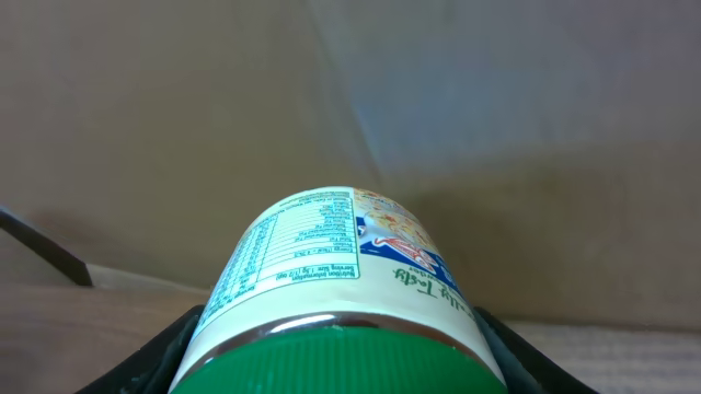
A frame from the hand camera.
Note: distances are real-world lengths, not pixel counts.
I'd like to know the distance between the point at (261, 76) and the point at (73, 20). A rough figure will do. The distance is about 11 cm.
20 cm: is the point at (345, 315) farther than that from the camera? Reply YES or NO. NO.
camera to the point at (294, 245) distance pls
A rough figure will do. About 8 cm.
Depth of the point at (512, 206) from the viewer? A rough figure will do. Estimated at 17 cm.
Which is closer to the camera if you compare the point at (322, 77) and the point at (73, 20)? Closer: the point at (322, 77)
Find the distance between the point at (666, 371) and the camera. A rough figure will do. The point at (666, 371) sits about 18 cm away.
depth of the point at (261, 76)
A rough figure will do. The depth is 17 cm.
